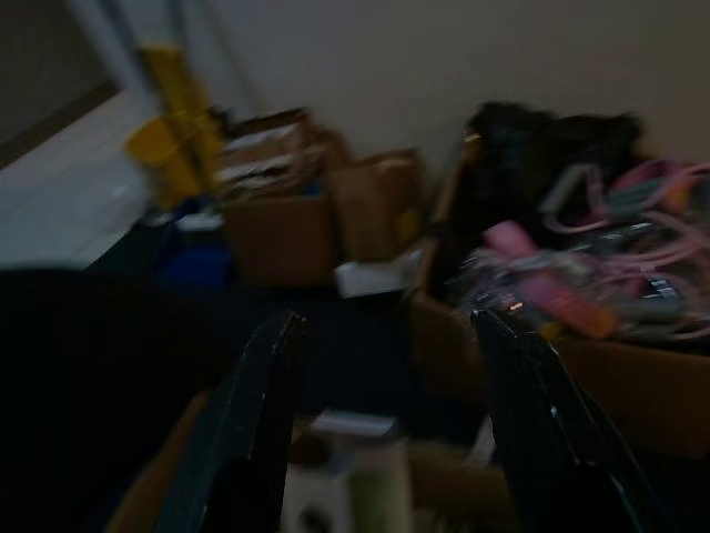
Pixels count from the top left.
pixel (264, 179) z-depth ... 0.99 metres
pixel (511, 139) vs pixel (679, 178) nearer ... Pixel (679, 178)
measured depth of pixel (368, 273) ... 1.02 metres
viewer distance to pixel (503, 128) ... 0.79 metres
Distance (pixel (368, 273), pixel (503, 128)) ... 0.41 metres
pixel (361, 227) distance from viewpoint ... 0.98 metres
